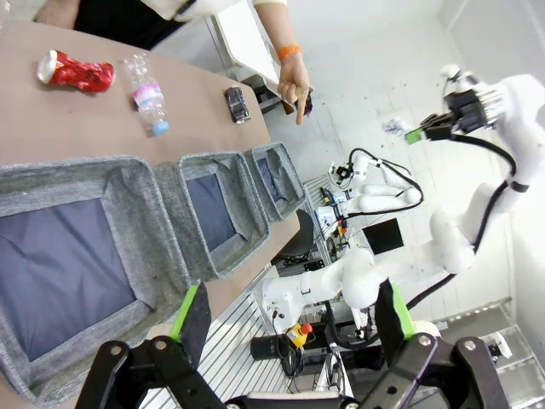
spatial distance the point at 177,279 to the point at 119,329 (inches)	4.4
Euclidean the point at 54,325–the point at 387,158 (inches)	147.5
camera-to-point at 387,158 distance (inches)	140.9
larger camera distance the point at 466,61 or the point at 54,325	point at 466,61
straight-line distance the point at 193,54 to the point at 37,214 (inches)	51.6
